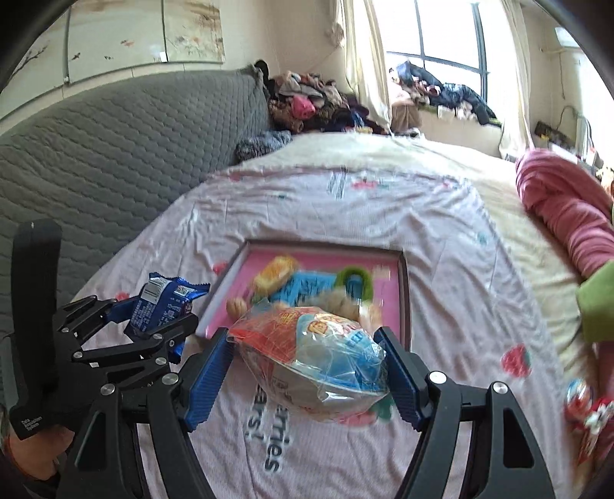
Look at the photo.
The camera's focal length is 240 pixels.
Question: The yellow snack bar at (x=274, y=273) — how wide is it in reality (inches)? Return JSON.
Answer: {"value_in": 1.7}

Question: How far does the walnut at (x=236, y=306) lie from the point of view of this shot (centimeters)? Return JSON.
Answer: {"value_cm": 34.3}

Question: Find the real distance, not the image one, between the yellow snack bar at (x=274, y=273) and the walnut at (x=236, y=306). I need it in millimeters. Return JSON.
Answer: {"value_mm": 84}

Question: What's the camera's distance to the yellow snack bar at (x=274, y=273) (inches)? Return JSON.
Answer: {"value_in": 15.1}

